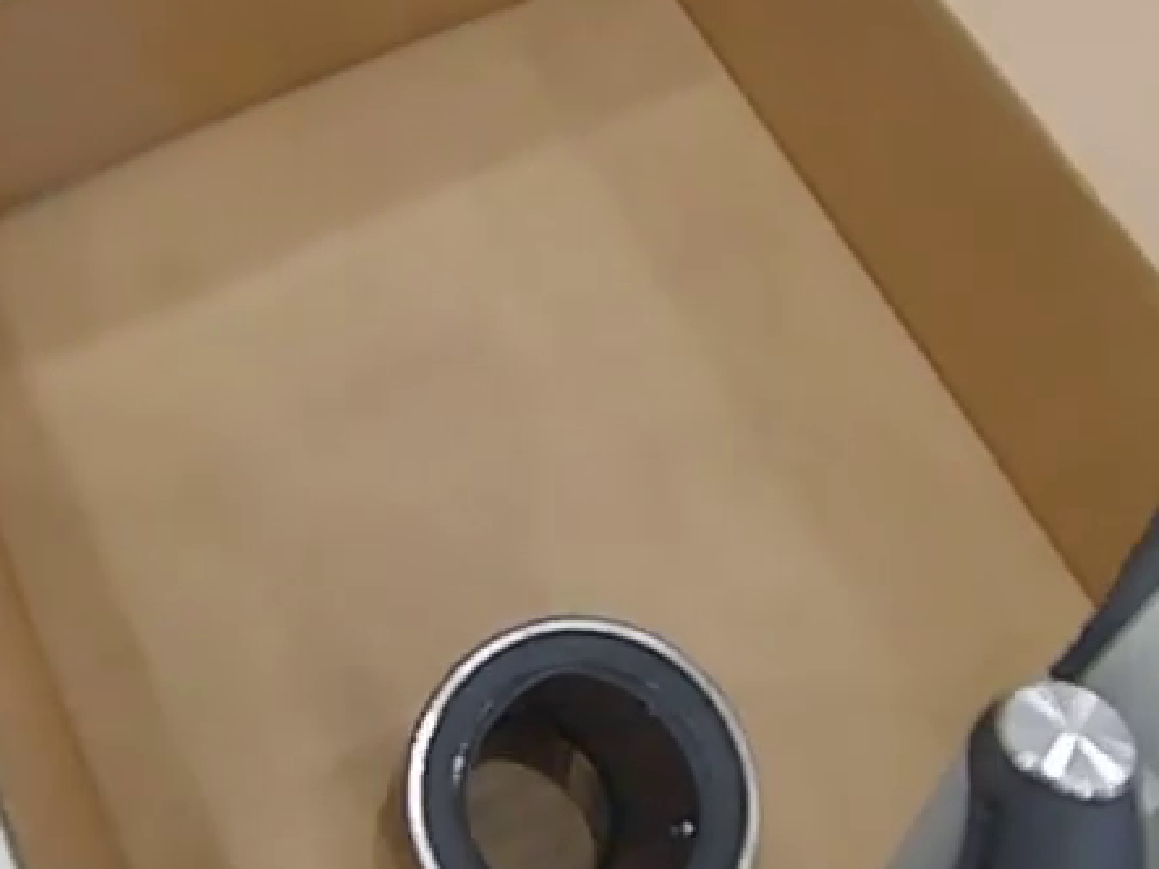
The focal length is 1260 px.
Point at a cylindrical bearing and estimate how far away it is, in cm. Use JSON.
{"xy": [582, 807], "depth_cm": 23.5}
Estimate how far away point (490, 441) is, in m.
0.269
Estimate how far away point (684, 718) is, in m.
0.182
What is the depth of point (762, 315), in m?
0.281
